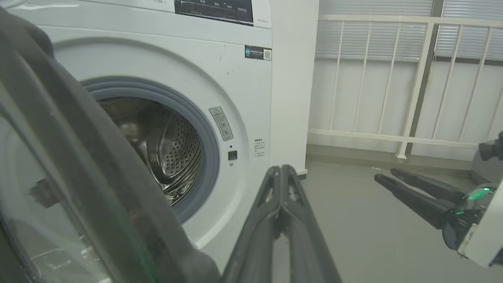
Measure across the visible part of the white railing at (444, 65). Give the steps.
Physical size ≈ 75.3 cm
Edge pixels: (440, 145), (448, 18)
Apparent size = √((448 - 440)² + (145 - 18)²) = 127 px
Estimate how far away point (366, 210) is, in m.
1.16
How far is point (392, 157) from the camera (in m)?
1.61
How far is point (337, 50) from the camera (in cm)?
146.0
